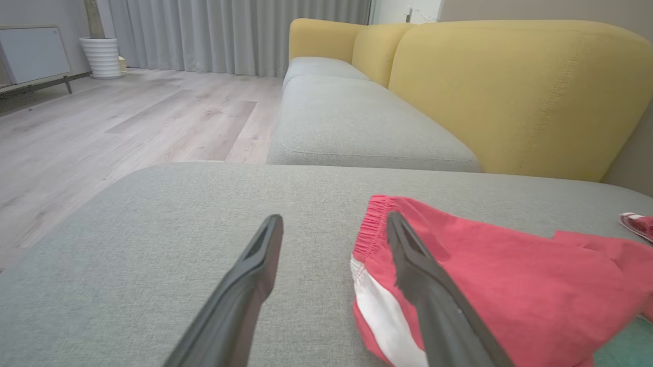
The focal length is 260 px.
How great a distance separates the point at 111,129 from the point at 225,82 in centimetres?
166.9

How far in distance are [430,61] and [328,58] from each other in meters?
1.827

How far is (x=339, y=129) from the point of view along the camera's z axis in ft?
2.319

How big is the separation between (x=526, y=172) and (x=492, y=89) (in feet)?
0.828

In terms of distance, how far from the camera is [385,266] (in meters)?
0.194

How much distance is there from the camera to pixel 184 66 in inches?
137.83

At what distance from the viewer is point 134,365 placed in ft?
0.569

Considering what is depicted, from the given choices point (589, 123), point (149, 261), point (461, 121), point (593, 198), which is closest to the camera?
point (149, 261)

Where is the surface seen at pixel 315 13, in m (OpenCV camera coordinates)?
(-0.136, -2.113, 3.354)

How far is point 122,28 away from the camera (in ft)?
10.618

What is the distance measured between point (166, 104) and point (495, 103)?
7.260ft

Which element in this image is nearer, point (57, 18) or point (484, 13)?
point (484, 13)

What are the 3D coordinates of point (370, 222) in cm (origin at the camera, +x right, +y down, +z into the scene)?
(3.7, 3.2, 21.9)

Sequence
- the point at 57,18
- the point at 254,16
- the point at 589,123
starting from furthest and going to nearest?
the point at 254,16, the point at 57,18, the point at 589,123

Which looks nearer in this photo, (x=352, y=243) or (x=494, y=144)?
(x=352, y=243)

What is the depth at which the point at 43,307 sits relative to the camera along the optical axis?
0.675 feet

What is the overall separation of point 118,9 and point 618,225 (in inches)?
179.13

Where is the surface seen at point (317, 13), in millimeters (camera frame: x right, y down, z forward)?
(-116, -2117, 3359)

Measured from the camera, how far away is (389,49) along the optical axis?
1.609m

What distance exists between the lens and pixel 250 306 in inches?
2.79

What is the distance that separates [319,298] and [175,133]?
166.4 cm

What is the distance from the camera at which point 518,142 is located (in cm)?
64.7

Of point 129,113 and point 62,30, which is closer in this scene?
point 129,113
